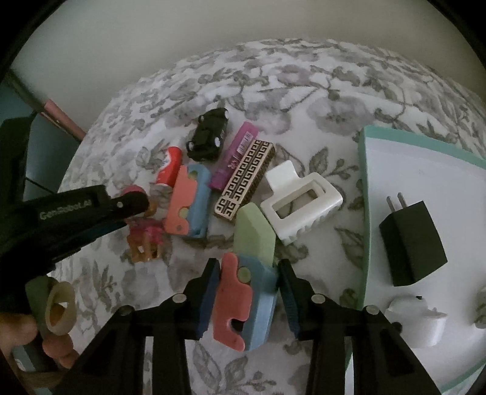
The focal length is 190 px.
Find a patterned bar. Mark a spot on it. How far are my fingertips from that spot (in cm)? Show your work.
Where the fingertips would meet: at (247, 265), depth: about 12.9 cm
Patterned bar: at (247, 176), depth: about 15.4 cm
Ahead = object depth - fingertip depth = 15.4 - 12.9 = 2.5 cm
Right of the fingertips: about 0.0 cm
Down from the fingertips: about -6.8 cm
Straight-line distance = sqrt(ahead^2 + right^2 + down^2) = sqrt(2.5^2 + 0.0^2 + (-6.8)^2) = 7.2 cm
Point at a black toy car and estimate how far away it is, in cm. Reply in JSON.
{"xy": [206, 143], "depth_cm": 16.7}
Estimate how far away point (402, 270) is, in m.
0.085
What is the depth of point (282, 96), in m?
0.183
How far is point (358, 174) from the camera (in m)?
0.140
